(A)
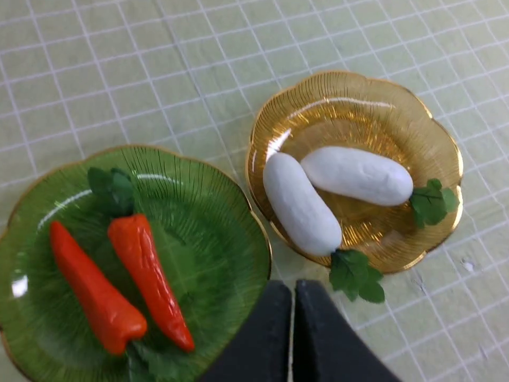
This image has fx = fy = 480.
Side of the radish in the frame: right.
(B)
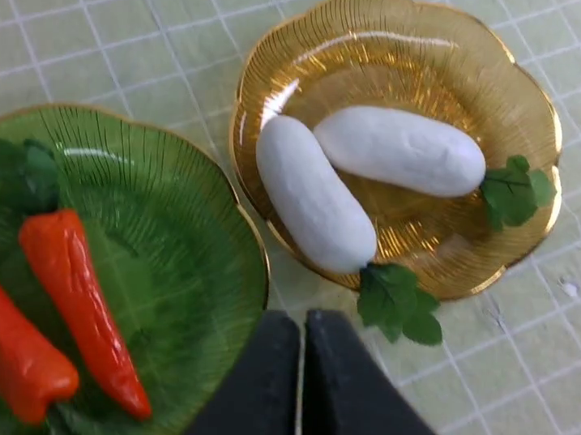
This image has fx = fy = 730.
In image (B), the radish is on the right.
